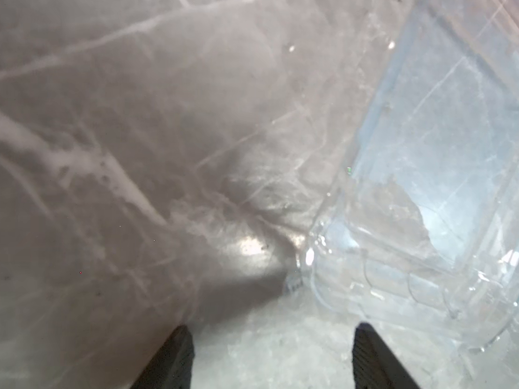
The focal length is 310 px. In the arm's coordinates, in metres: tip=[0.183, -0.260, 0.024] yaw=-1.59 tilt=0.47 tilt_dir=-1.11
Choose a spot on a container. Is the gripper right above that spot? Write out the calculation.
Container: at (478, 136)
Spot straight below the gripper: (261, 314)
Offset right in the image: about 0.095 m
Offset up in the image: about 0.050 m
Image right, in the arm's axes = (cos(yaw), sin(yaw)) = (cos(-1.59), sin(-1.59)) = (-0.019, -1.000)
Image up, in the arm's axes = (-sin(yaw), cos(yaw)) = (1.000, -0.019)
Move = offset right * image right + offset up * image up = 0.095 * (-0.019, -1.000) + 0.050 * (1.000, -0.019) = (0.048, -0.096) m
Target = tip + move = (0.183, -0.260) + (0.048, -0.096) = (0.231, -0.356) m
Distance to move = sqrt(0.048^2 + (-0.096)^2) = 0.107 m
Lined up (within 0.02 m)? 0.107 >= 0.02, so no
